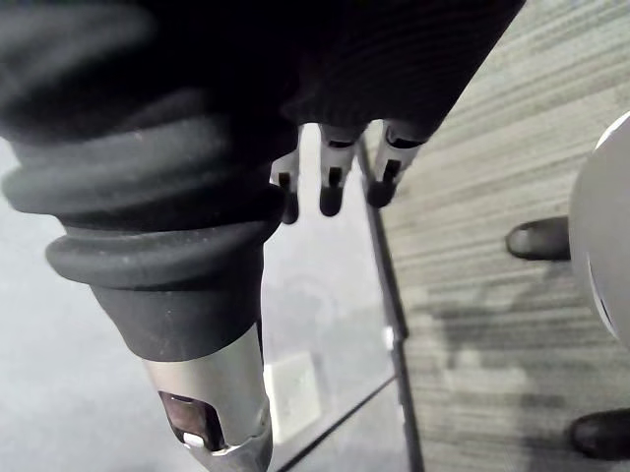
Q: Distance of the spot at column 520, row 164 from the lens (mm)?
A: 526 millimeters
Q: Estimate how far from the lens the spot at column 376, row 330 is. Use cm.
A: 56.7 centimeters
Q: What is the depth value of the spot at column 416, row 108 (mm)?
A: 84 millimeters
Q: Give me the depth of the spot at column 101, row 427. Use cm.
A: 20.3 centimeters
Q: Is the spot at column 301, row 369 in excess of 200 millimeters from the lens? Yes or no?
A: yes
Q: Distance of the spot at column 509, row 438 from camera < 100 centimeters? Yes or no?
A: yes
